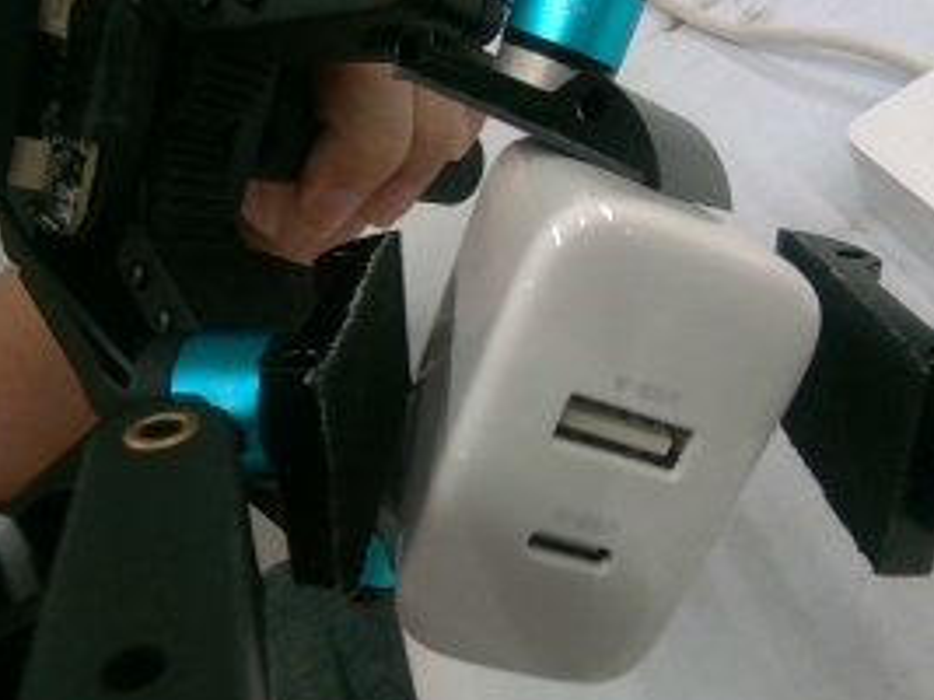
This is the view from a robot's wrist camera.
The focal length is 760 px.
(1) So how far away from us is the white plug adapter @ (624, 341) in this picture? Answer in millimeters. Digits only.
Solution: 91
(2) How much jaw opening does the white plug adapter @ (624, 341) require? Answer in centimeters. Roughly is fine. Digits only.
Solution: 4
